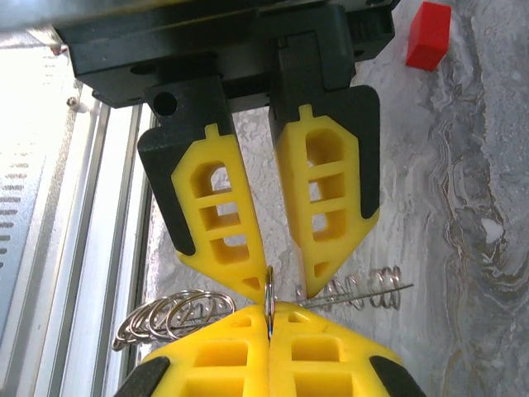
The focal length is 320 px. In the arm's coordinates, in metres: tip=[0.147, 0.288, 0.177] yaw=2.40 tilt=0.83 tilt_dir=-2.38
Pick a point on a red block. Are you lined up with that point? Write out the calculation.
Red block: at (431, 25)
Spot straight below the gripper: (255, 327)
Gap right in the image ≈ 0.174 m
Gap up in the image ≈ 0.272 m
Image right, in the arm's axes = (cos(yaw), sin(yaw)) = (cos(2.40), sin(2.40)) = (-0.737, 0.675)
Image up, in the arm's axes = (-sin(yaw), cos(yaw)) = (-0.675, -0.737)
Move = gap right × image right + gap up × image up = 0.174 × (-0.737, 0.675) + 0.272 × (-0.675, -0.737) = (-0.312, -0.083) m
New position = tip + move = (0.147, 0.288) + (-0.312, -0.083) = (-0.165, 0.205) m
Length of the move = √((-0.312)² + (-0.083)²) = 0.323 m
Lined up (within 0.02 m)? 0.323 ≥ 0.02, so no
